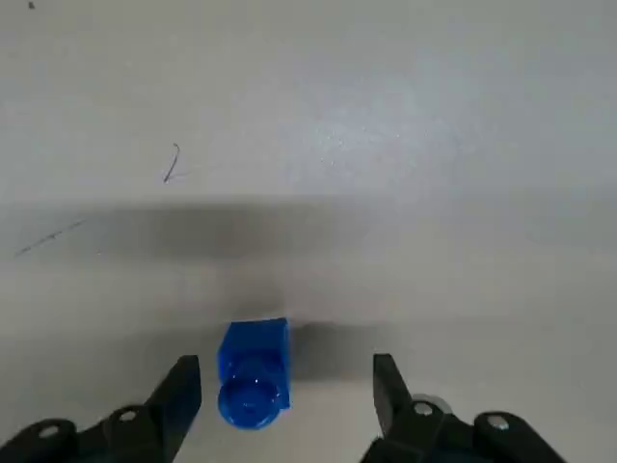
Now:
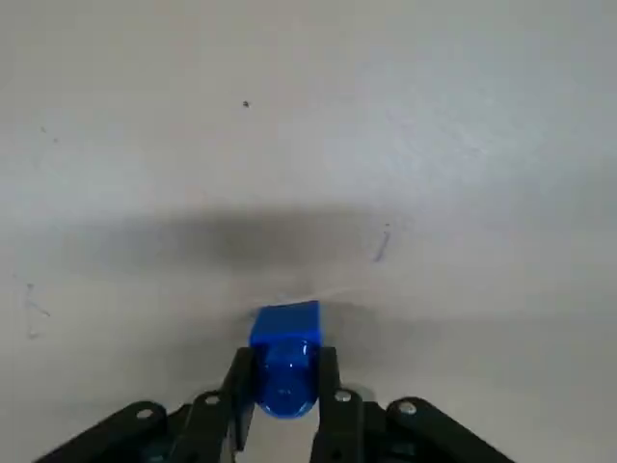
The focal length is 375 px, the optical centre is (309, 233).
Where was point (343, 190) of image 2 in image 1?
[129, 103]
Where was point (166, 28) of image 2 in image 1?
out of view
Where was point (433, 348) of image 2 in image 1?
[216, 270]
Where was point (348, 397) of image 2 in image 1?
on the gripper
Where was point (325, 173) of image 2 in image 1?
[110, 83]
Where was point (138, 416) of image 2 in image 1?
on the gripper
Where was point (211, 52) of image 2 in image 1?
out of view
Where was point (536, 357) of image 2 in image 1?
[314, 284]
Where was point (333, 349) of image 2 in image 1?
on the gripper
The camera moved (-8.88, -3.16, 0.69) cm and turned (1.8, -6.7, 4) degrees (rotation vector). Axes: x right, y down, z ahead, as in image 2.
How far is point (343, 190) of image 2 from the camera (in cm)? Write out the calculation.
Same point in image 1: (129, 103)
Lens distortion: small
Corrected for the turn = (129, 103) rotated by (-1.8, 6.7, -4) degrees = (174, 133)
Disparity in x = 174 − 343 = -169 px
Pixels from centre = 174 − 309 = -135 px
Depth = (focal length × move right − pixels from centre × move ahead) / disparity = (375 × (-8.88) − (-135) × 0.69) / (-169) = (-3330 − (-93.15)) / (-169) = -3236.85 / (-169) = 19.2 cm
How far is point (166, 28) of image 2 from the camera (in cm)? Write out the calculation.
Same point in image 1: out of view, so can't triangulate
Depth ≈ 18.6 cm
